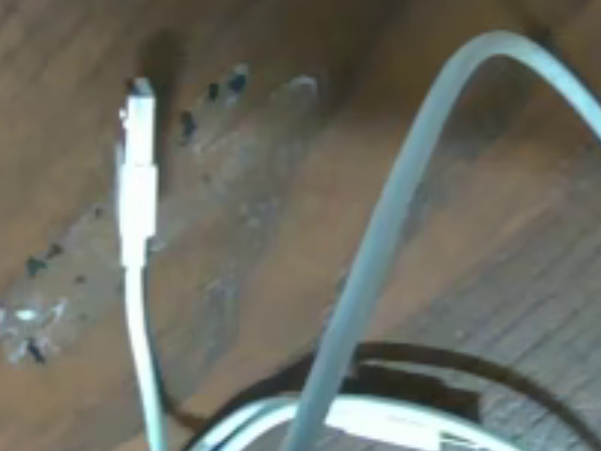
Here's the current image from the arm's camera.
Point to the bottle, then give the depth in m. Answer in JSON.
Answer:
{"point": null, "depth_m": null}
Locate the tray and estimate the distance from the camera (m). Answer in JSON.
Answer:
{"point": null, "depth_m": null}
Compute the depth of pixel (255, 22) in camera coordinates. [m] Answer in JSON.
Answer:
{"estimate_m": 0.175}
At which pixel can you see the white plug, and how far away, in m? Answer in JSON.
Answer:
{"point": [139, 171], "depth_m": 0.183}
